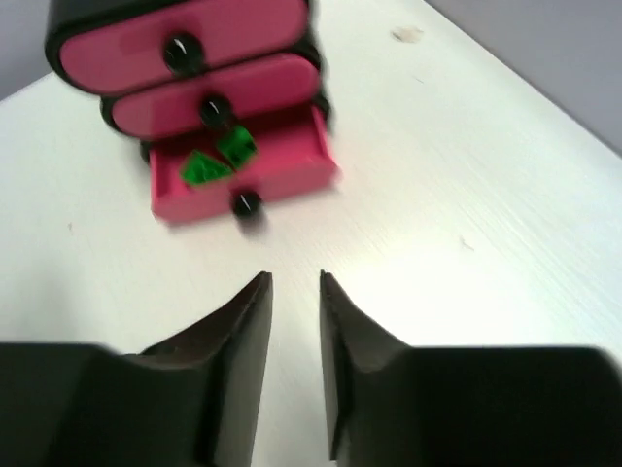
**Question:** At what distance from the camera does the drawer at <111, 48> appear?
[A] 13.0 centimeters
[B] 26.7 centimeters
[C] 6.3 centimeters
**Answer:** B

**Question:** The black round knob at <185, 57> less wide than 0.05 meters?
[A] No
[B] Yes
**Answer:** B

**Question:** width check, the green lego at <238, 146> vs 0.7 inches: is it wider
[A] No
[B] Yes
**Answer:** B

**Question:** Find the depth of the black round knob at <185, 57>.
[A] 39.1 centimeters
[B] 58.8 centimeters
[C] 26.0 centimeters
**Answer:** C

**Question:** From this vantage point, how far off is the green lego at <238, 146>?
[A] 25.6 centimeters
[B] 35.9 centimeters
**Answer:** B

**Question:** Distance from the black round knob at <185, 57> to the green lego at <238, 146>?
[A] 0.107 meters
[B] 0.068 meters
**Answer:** A

